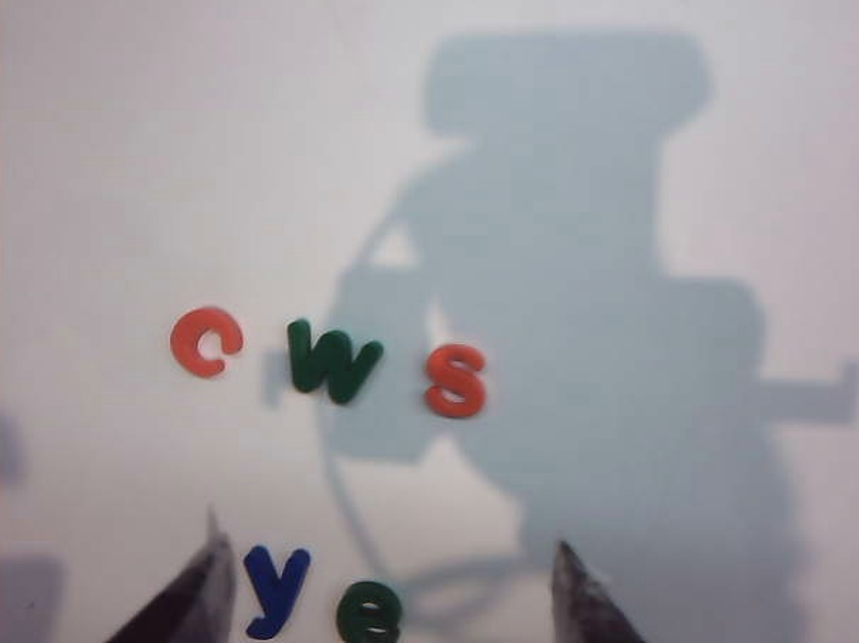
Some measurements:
distance, fingertips to the orange letter near (x=450, y=377): 0.115 m
